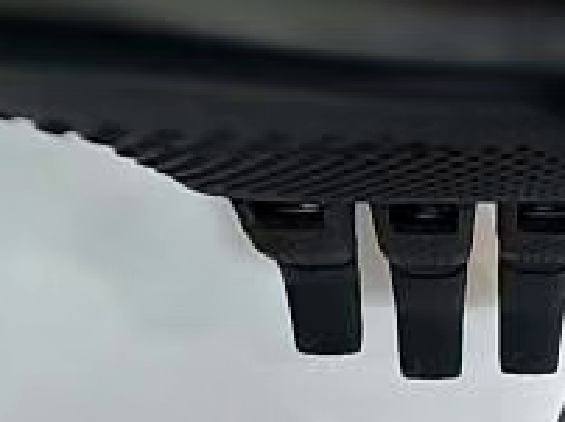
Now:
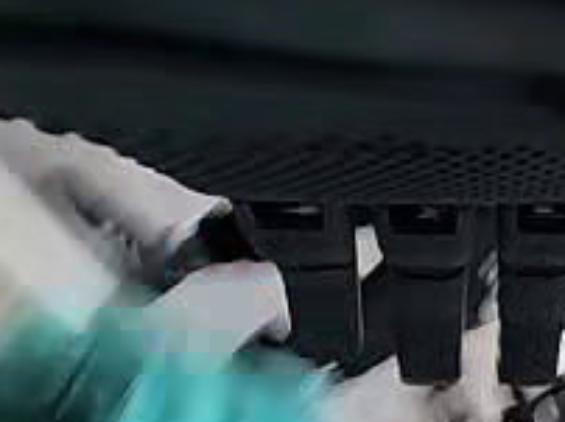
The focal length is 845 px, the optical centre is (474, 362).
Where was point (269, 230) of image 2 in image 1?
on the gripper
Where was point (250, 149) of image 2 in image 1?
on the gripper
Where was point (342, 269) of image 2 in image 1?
on the gripper
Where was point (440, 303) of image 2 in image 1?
on the gripper
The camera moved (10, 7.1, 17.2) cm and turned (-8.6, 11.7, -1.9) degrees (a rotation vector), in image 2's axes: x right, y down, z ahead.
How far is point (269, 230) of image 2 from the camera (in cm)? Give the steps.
In image 1: it moves with the camera, so can't triangulate
Depth by eye ~ 14.4 cm
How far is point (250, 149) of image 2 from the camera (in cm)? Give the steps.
In image 1: it moves with the camera, so can't triangulate
Depth by eye ~ 8.3 cm
